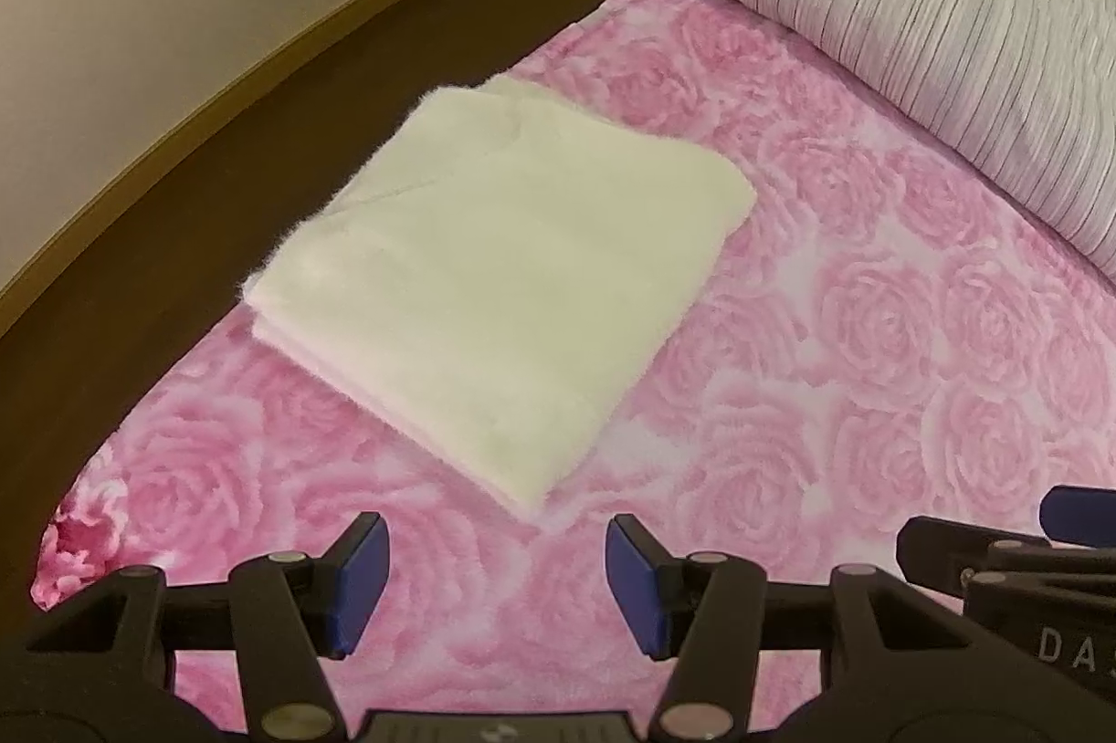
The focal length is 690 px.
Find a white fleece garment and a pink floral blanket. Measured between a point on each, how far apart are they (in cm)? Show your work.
White fleece garment: at (508, 264), depth ≈ 42.2 cm
Pink floral blanket: at (888, 350), depth ≈ 47.9 cm
Offset in the image plane ≈ 30.2 cm
Depth offset = 47.9 − 42.2 = 5.7 cm
Straight-line distance = √(offset in the image plane² + depth offset²) = √(30.2² + 5.7²) = 30.7 cm
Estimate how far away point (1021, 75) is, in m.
0.489
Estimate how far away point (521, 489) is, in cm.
37.1
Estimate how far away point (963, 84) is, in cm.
51.6
